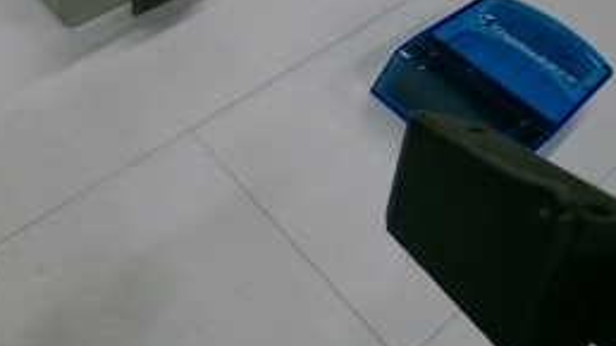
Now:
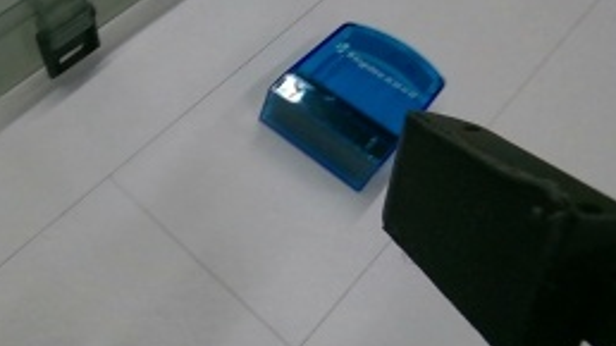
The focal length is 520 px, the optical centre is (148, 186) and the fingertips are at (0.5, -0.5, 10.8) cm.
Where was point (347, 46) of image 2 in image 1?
[490, 17]
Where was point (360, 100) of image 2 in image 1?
[504, 79]
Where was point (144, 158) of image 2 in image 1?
[232, 116]
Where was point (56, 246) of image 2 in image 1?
[121, 199]
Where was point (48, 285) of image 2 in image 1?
[108, 241]
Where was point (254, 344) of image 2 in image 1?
out of view
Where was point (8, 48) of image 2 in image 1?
out of view
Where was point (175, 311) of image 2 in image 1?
[257, 292]
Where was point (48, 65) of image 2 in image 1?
[134, 1]
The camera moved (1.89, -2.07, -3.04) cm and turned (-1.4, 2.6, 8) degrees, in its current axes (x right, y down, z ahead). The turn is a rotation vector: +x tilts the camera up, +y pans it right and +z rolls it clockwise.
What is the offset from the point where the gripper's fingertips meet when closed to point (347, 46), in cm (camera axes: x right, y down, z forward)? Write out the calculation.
Match in image 1: (490, 17)
Lens distortion: small
With the camera's turn undone = (490, 17) rotated by (1.4, -2.6, -8) degrees = (433, -36)
Parallax in x = 433 - 347 = 86 px
Pixels from centre = 433 - 148 = 285 px
Depth = (focal length × move right - pixels from centre × move ahead) / parallax = (520 × 1.89 - 285 × (-3.04)) / 86 = (982.8 - (-866.4)) / 86 = 1849.2 / 86 = 21.5 cm
Right of the camera = (x - centre x) × depth / focal length = (347 - 148) × 21.5 / 520 = 8.2 cm
Down from the camera = (y - centre y) × depth / focal length = (46 - 186) × 21.5 / 520 = -5.8 cm
From the fingertips = (right, down, depth) - fingertips = (8.2, -5.8, 21.5) - (0.5, -0.5, 10.8) = (7.7, -5.3, 10.7) cm
Would closing now pinch that exact spot? no
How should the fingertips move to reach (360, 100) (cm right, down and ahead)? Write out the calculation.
Match in image 1: (504, 79)
Lens distortion: small
With the camera's turn undone = (504, 79) rotated by (1.4, -2.6, -8) degrees = (454, 23)
Parallax in x = 454 - 360 = 94 px
Pixels from centre = 454 - 148 = 306 px
Depth = (focal length × move right - pixels from centre × move ahead) / parallax = (520 × 1.89 - 306 × (-3.04)) / 94 = (982.8 - (-930.24)) / 94 = 1913.04 / 94 = 20.4 cm
Right of the camera = (x - centre x) × depth / focal length = (360 - 148) × 20.4 / 520 = 8.3 cm
Down from the camera = (y - centre y) × depth / focal length = (100 - 186) × 20.4 / 520 = -3.4 cm
From the fingertips = (right, down, depth) - fingertips = (8.3, -3.4, 20.4) - (0.5, -0.5, 10.8) = (7.8, -2.9, 9.6) cm
Would closing now pinch that exact spot? no
